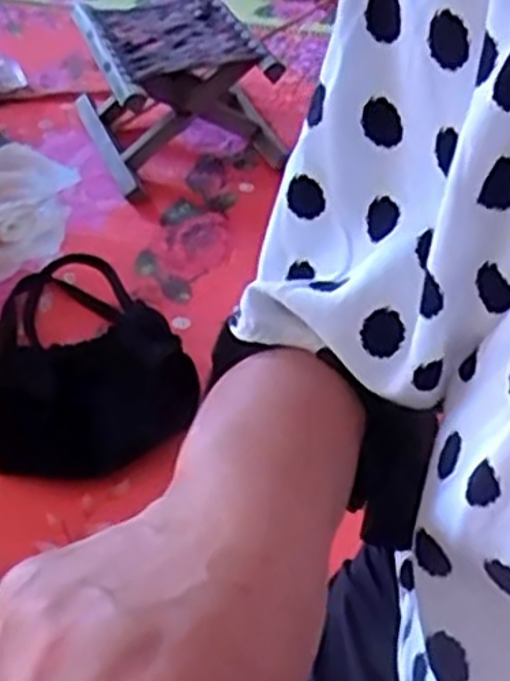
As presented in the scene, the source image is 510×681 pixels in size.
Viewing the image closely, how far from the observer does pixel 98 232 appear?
1.122 meters

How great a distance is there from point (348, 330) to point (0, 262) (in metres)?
0.870

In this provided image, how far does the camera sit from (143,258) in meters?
1.096

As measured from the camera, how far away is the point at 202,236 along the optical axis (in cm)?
114.4

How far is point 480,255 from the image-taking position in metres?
0.263

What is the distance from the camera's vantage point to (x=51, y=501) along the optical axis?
85.0cm

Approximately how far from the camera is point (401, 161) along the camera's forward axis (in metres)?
0.301

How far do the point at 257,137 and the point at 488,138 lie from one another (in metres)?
1.130

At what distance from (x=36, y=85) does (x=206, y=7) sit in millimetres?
310

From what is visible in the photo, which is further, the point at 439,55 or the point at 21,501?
the point at 21,501

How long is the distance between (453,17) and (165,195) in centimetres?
95.1

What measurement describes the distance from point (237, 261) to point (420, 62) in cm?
86.5

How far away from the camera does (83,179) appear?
1.225 m

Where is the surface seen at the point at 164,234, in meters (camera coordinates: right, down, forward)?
(-0.117, -0.138, 1.135)

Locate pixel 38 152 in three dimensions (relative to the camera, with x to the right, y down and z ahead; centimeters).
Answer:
(-31.4, -27.4, 127.5)

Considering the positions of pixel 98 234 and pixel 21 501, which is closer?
pixel 21 501

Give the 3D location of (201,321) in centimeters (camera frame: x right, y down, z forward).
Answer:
(-6.4, -2.3, 103.8)

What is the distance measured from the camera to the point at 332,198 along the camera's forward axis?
0.319m

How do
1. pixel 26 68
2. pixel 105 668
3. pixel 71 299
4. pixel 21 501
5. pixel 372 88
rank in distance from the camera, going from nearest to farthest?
1. pixel 105 668
2. pixel 372 88
3. pixel 21 501
4. pixel 71 299
5. pixel 26 68

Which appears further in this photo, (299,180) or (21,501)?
(21,501)

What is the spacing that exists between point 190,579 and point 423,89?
16.8cm

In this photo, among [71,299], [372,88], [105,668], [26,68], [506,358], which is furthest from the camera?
[26,68]

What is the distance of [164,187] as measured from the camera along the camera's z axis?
120.0 cm
